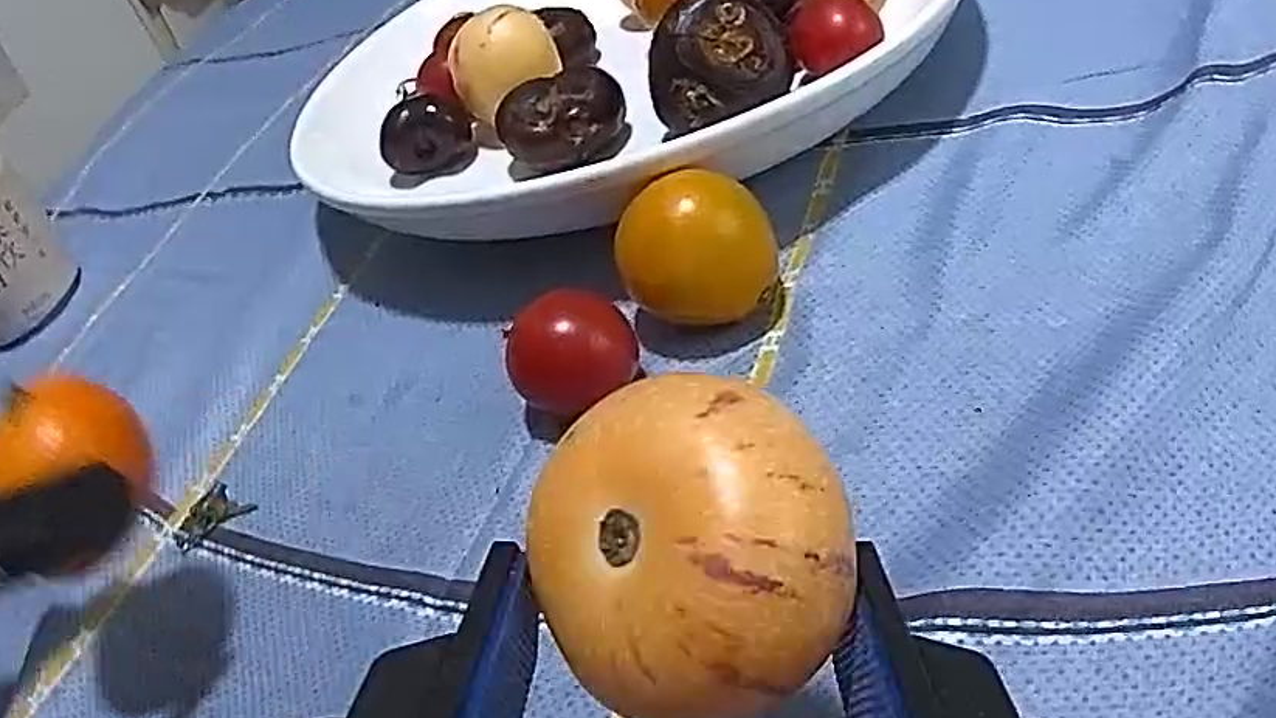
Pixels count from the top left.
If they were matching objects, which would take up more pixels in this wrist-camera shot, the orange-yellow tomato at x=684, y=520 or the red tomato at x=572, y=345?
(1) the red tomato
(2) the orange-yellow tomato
2
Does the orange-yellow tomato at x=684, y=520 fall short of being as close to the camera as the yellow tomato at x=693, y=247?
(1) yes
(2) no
2
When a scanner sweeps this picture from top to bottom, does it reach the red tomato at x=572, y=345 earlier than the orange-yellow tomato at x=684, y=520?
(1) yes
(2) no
1
